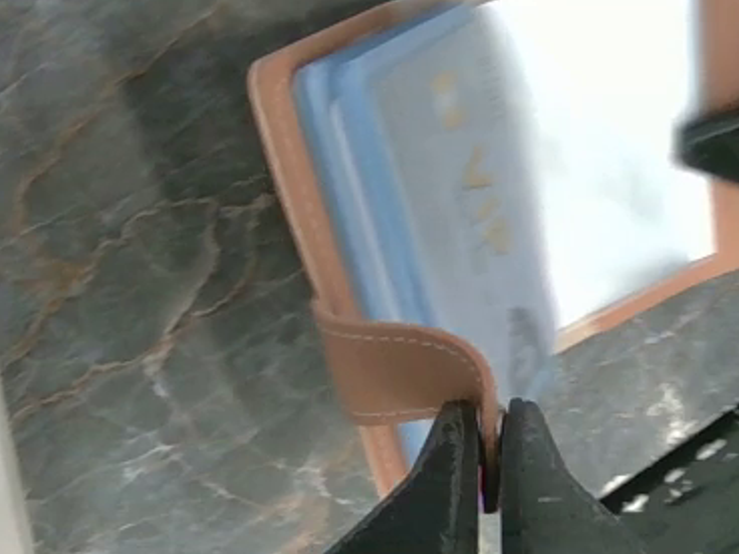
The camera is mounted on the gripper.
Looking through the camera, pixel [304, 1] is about 196 mm away.
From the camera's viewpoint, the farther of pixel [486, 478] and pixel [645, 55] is pixel [645, 55].
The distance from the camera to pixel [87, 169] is 189 mm.
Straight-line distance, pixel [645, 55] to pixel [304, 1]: 91 mm.
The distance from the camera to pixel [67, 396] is 198 mm.
